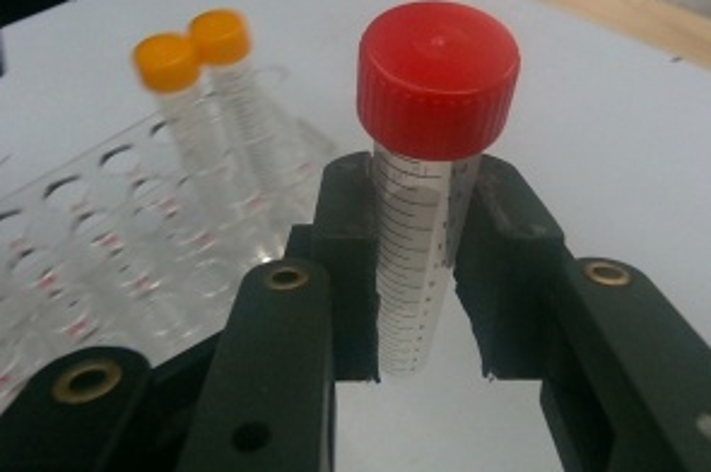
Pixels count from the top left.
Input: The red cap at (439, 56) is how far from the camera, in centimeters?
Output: 6.1
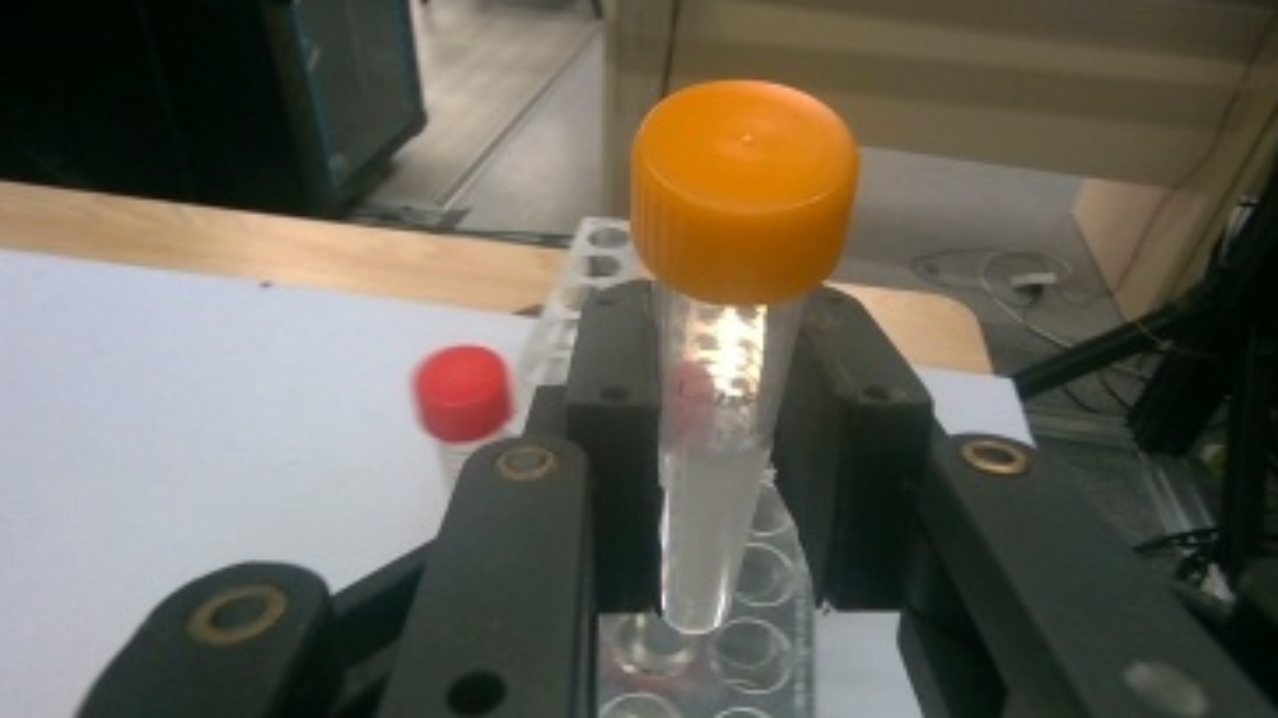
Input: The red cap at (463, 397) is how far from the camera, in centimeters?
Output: 16.2
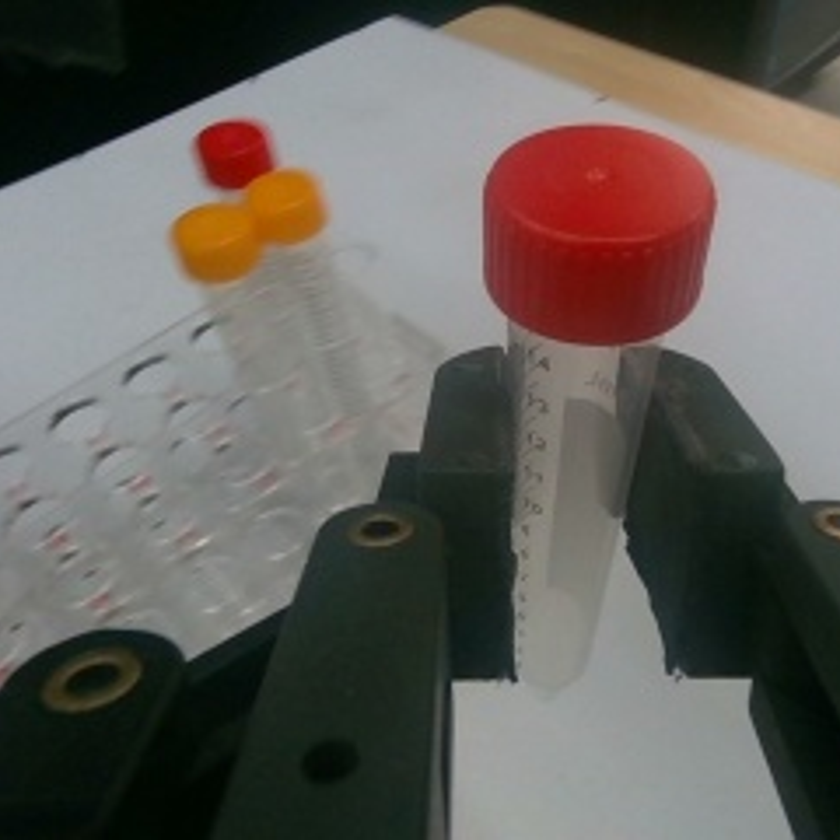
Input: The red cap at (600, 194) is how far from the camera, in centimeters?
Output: 6.2
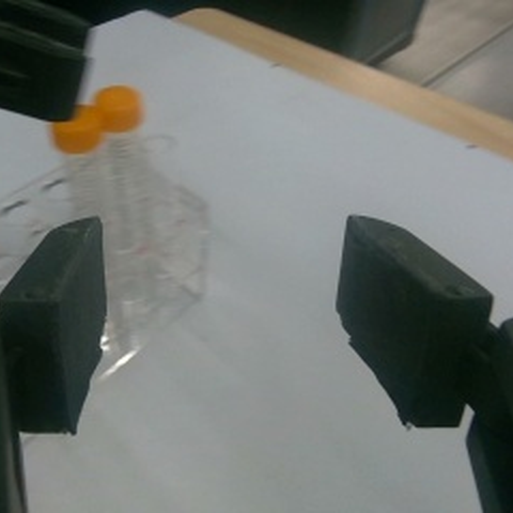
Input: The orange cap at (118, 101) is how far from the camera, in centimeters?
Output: 19.3
